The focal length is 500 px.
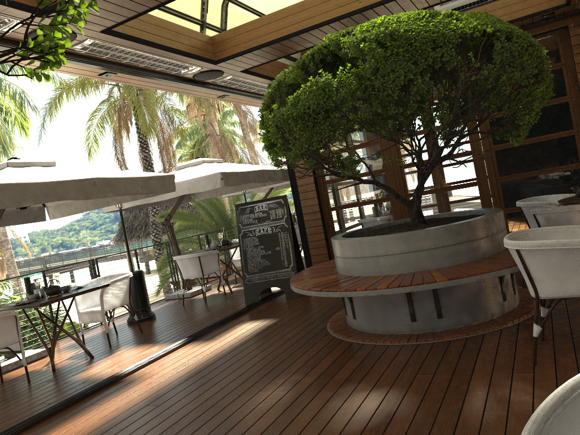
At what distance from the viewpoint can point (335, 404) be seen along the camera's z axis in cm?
307

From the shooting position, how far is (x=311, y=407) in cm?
310

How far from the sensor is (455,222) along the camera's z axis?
4466 millimetres

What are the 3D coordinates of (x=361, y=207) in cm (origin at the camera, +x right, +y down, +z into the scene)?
(114, -1, 804)

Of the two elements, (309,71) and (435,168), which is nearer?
(309,71)

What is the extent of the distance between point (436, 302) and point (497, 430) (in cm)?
167

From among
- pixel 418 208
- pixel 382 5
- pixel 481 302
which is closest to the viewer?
pixel 481 302

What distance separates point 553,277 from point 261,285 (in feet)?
14.3

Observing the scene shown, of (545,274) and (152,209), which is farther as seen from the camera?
(152,209)

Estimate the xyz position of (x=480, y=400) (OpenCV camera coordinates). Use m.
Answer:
(1.05, 1.06, 2.76)

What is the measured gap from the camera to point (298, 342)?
181 inches

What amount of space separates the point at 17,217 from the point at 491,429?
6.42 meters

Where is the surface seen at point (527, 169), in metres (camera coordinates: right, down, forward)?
(3.27, -0.53, 6.93)

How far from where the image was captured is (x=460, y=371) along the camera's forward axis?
322 centimetres

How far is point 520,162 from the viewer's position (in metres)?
6.96

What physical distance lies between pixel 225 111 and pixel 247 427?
1794 inches

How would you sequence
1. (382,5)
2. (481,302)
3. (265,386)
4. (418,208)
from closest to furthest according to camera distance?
(265,386) < (481,302) < (418,208) < (382,5)

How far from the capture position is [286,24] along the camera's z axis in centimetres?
526

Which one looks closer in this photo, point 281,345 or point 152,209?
point 281,345

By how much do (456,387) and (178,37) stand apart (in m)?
4.13

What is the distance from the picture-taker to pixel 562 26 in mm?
6461

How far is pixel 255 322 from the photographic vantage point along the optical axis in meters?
5.73

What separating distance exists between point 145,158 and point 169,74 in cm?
998
